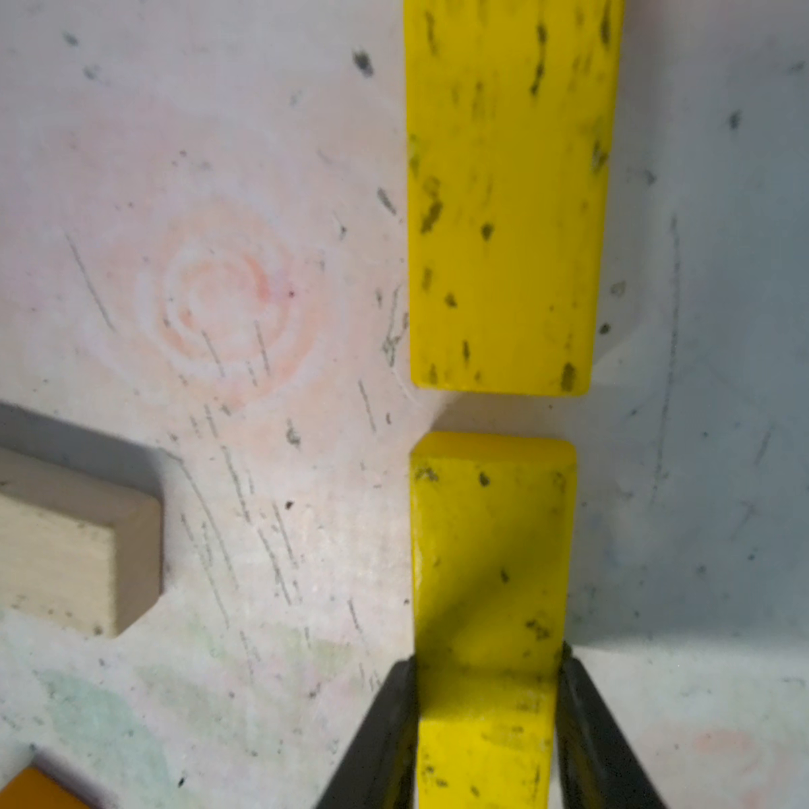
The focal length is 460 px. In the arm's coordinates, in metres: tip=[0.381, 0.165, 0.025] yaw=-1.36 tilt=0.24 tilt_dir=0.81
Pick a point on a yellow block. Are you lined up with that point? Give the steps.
Yellow block: pixel (512, 69)
Where the gripper would land: (476, 677)
Offset right in the picture ~ 0.004 m
Offset up in the picture ~ 0.100 m
Picture right, in the arm's axes = (cos(yaw), sin(yaw)) = (cos(-1.36), sin(-1.36)) = (0.209, -0.978)
Picture up, in the arm's axes = (-sin(yaw), cos(yaw)) = (0.978, 0.209)
Move = offset right * picture right + offset up * picture up = 0.004 * (0.209, -0.978) + 0.100 * (0.978, 0.209) = (0.099, 0.017) m
Target = tip + move = (0.381, 0.165) + (0.099, 0.017) = (0.480, 0.182) m
Length of the move = sqrt(0.099**2 + 0.017**2) = 0.100 m
Lined up (within 0.02 m)? 0.100 >= 0.02, so no
